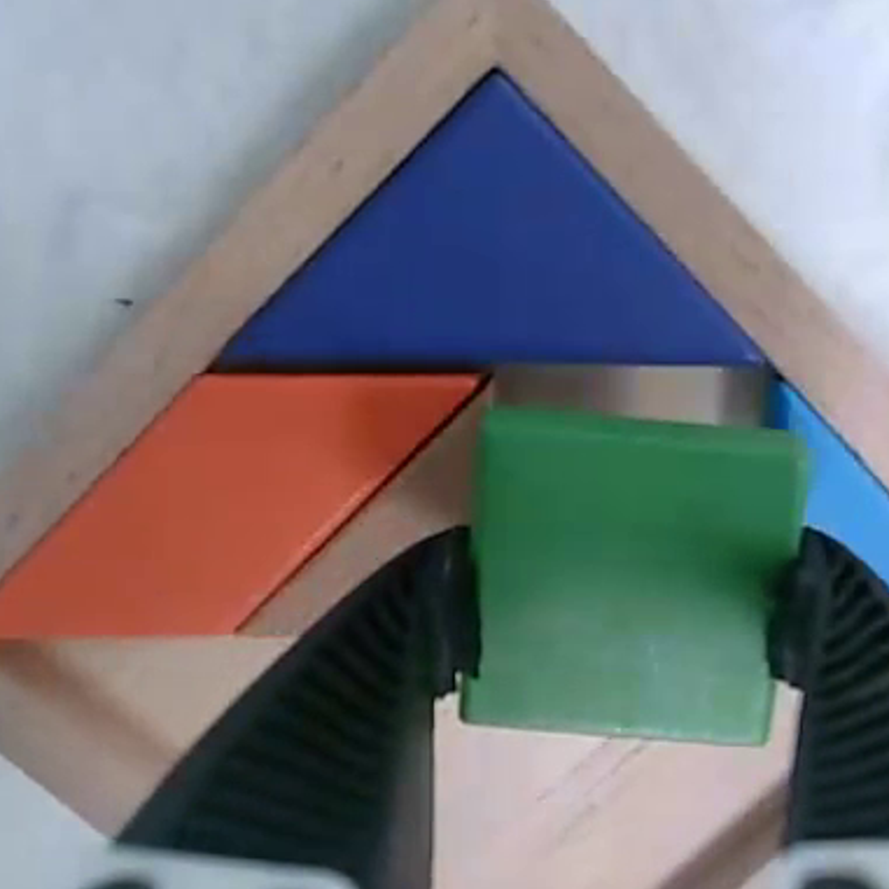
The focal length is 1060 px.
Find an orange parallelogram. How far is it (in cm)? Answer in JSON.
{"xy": [227, 493], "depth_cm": 14.2}
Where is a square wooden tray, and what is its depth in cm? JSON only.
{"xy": [358, 108], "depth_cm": 13.4}
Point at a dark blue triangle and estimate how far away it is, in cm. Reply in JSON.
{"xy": [491, 236], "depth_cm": 13.7}
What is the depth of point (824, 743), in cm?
9.2
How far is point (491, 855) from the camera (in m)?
0.164
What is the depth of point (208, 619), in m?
0.146
